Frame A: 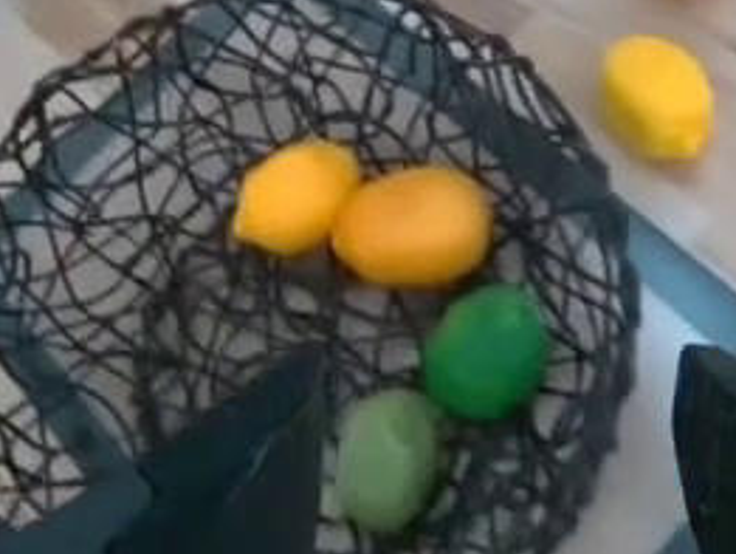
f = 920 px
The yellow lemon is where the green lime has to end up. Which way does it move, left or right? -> Left
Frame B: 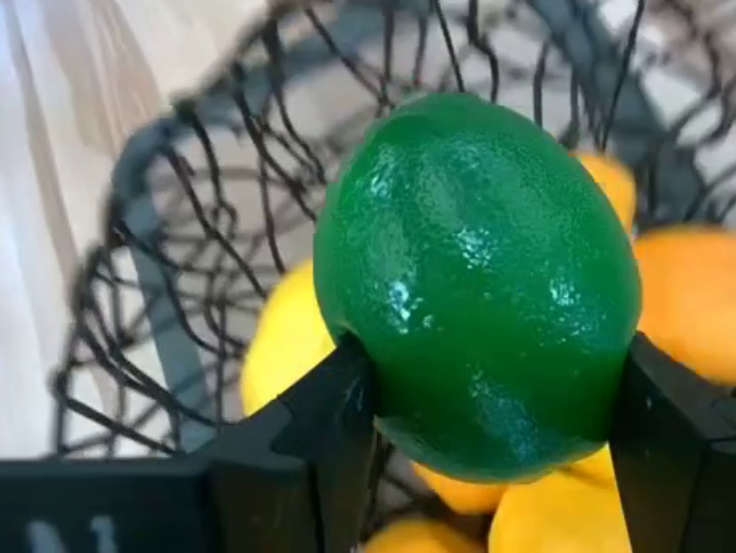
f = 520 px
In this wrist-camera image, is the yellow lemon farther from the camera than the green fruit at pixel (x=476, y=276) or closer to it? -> Farther
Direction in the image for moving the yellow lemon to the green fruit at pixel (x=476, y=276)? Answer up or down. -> Up
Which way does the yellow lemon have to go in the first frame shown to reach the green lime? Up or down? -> Down
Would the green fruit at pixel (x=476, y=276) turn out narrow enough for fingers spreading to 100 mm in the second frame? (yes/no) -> Yes
